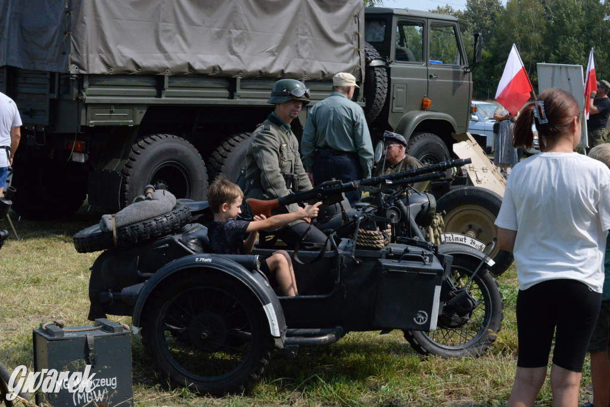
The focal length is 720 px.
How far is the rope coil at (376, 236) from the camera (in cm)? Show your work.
Endpoints: (356, 240), (391, 235)
True span ~ 20.1 cm
Apparent span = sqrt((391 - 356)**2 + (240 - 235)**2) = 35 px
Depth = focal length * true span / apparent span = 720 * 20.1 / 35 = 413.5 cm
